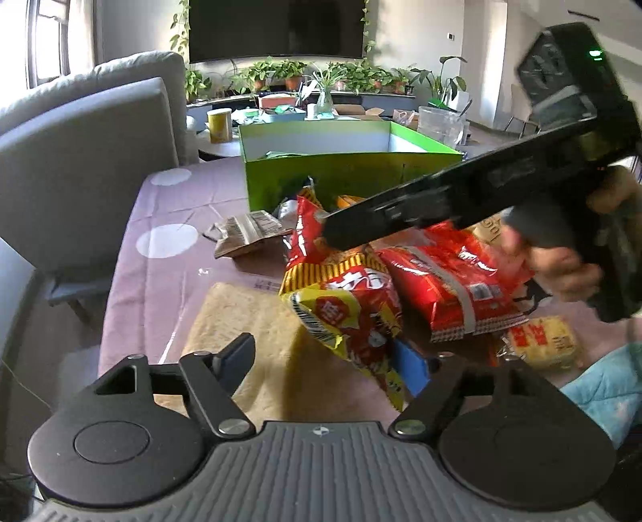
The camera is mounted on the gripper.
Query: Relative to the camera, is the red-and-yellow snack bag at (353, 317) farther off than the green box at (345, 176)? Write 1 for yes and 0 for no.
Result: 0
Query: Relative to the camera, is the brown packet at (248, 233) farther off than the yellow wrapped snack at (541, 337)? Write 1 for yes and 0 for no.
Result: 1
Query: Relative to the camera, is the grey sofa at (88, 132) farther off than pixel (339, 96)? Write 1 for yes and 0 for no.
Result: 0
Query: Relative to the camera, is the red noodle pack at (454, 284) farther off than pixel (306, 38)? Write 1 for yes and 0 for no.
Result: 0
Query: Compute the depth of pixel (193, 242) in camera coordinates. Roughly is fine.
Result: 28 cm.
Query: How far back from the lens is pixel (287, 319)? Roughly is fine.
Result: 19 cm.
